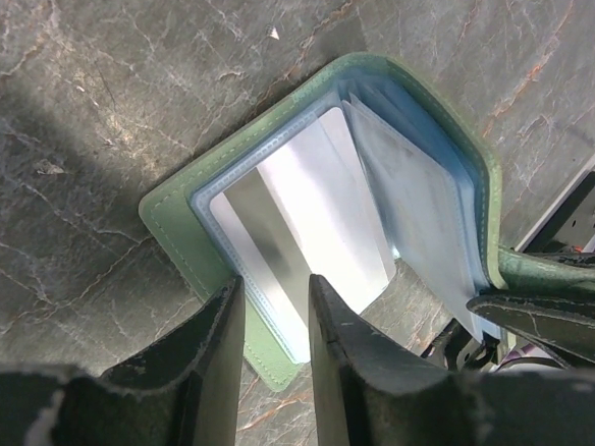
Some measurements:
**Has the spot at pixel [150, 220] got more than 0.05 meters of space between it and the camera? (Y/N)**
Y.

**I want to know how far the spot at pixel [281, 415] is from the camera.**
0.203 meters.

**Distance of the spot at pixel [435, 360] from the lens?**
0.289 meters.

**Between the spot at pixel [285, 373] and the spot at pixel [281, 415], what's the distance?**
0.036 meters.

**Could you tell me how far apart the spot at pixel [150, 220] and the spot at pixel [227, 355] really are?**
0.048 meters.

